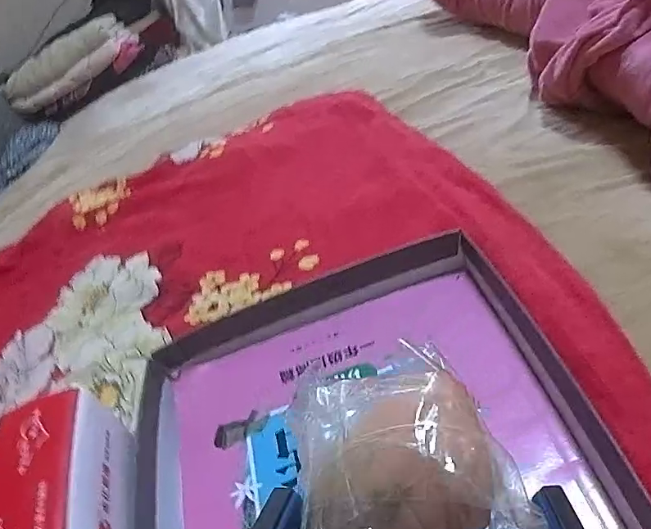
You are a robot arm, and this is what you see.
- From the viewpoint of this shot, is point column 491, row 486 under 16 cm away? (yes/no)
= Yes
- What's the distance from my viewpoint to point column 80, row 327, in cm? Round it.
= 45
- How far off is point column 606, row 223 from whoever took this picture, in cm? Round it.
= 33
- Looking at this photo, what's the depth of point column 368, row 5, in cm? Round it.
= 144
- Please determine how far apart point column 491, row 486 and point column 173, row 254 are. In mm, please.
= 443
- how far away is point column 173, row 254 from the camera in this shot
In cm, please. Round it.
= 49
